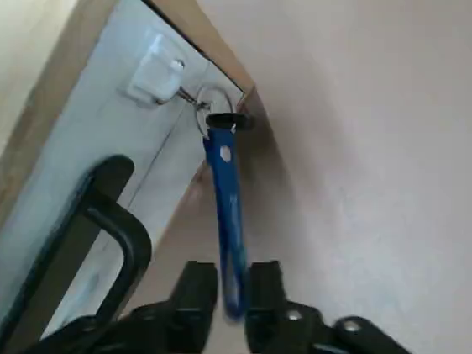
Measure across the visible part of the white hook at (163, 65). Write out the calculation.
Real size ≈ 2.5 cm
Opposite edges: (145, 104), (174, 44)
Size in the image = √((174 − 145)² + (104 − 44)²) = 67 px
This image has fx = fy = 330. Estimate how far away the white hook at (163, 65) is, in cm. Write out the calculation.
Depth = focal length × real size / size in the image = 330 × 2.5 / 67 = 12.3 cm
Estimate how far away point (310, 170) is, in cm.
27.7
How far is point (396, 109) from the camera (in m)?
0.262
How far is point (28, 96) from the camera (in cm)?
8.0
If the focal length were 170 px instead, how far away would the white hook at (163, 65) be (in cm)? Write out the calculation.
Depth = focal length × real size / size in the image = 170 × 2.5 / 67 = 6.3 cm
